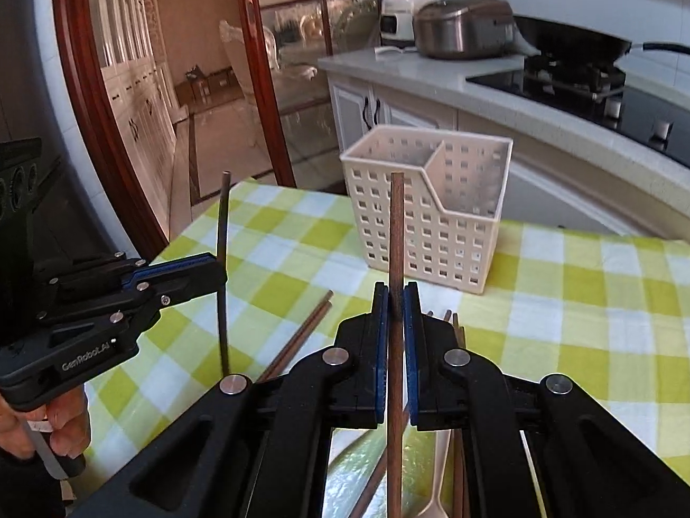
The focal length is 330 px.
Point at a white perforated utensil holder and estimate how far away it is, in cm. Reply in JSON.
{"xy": [455, 173], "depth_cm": 34.8}
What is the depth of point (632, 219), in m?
0.43
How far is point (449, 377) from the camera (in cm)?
7.6
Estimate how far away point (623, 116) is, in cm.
49.7
